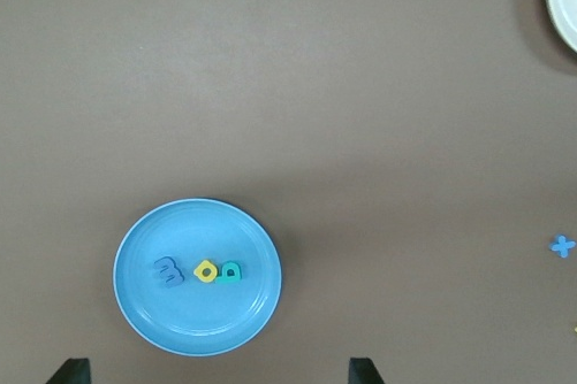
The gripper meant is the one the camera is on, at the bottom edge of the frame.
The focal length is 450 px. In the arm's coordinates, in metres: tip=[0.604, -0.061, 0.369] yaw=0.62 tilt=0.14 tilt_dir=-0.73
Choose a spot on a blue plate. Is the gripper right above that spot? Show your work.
Blue plate: pixel (188, 315)
Spot straight below the gripper: (230, 183)
Offset right in the picture ≈ -0.057 m
Offset up in the picture ≈ -0.162 m
Picture right, in the arm's axes = (cos(yaw), sin(yaw)) = (cos(0.62), sin(0.62)) = (0.814, 0.581)
Picture up, in the arm's axes = (-sin(yaw), cos(yaw)) = (-0.581, 0.814)
Move = offset right × picture right + offset up × picture up = -0.057 × (0.814, 0.581) + (-0.162) × (-0.581, 0.814) = (0.048, -0.165) m
Target = tip + move = (0.604, -0.061) + (0.048, -0.165) = (0.652, -0.226) m
Length of the move = √(0.048² + (-0.165)²) = 0.172 m
Lined up (within 0.02 m)? 0.172 ≥ 0.02, so no
